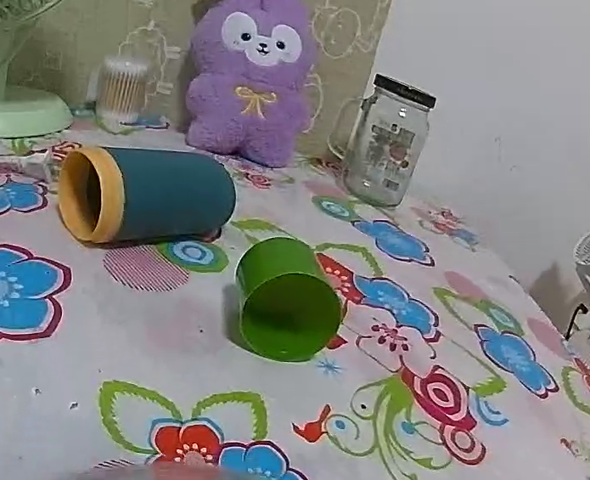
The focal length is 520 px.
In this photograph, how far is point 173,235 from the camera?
0.357 metres

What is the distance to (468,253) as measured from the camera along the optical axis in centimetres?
57.6

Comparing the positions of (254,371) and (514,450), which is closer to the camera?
(254,371)

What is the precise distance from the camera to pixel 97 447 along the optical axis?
17.6 cm

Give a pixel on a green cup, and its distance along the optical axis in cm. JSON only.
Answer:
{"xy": [287, 297], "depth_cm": 27.7}

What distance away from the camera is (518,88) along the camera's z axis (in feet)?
2.404

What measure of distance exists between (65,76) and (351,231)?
1.302 feet

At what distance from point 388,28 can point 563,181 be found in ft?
1.324

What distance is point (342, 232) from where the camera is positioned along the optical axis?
0.480m

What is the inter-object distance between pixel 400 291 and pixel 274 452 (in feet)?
0.730

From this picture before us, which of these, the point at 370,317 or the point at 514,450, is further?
the point at 370,317

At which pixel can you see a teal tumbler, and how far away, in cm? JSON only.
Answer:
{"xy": [146, 196], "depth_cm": 30.6}

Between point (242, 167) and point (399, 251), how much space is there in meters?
0.185

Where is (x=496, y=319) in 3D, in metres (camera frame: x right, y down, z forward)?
(0.180, 0.060, 0.435)

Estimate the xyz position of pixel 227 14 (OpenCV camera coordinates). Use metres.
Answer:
(-0.061, -0.257, 0.554)

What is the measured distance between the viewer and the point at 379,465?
0.225 m

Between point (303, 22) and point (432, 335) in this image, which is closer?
point (432, 335)

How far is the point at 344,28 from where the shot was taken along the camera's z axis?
0.648 metres

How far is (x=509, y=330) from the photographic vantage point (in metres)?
0.426
